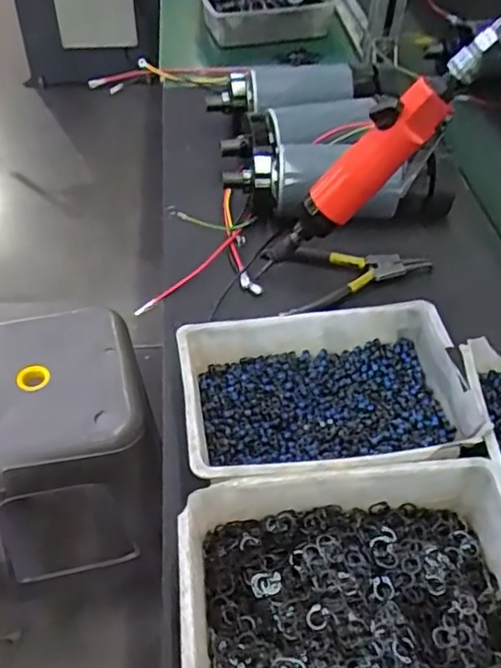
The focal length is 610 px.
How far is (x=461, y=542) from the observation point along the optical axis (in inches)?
15.47

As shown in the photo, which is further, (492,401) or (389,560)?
(492,401)

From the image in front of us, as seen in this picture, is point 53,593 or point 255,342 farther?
point 53,593

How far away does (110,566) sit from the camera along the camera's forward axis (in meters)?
0.985

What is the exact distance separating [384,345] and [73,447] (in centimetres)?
47.3

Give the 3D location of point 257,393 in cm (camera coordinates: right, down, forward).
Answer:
(0.5, 4.8, 48.1)

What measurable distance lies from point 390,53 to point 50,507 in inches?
43.00

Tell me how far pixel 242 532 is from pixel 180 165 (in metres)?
0.559

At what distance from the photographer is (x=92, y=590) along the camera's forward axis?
990 mm

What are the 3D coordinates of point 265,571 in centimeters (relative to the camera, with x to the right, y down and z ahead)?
(0.9, 14.8, 37.1)

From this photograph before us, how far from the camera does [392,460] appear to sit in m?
0.399

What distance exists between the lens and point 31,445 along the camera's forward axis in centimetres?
80.1

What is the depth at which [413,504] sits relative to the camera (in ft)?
1.354

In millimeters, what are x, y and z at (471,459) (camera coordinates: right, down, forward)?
(144, 82, 400)

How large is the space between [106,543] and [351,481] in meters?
1.065

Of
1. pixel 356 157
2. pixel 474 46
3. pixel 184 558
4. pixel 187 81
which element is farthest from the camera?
pixel 187 81

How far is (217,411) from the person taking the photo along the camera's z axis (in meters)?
0.463

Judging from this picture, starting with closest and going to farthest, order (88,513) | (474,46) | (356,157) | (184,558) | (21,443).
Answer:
(184,558) < (474,46) < (356,157) < (21,443) < (88,513)

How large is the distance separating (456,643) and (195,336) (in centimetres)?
28.3

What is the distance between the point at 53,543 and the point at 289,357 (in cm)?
104.4

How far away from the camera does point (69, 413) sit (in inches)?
33.65

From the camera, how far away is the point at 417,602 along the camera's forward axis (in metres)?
0.360

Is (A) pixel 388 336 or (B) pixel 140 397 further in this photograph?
(B) pixel 140 397
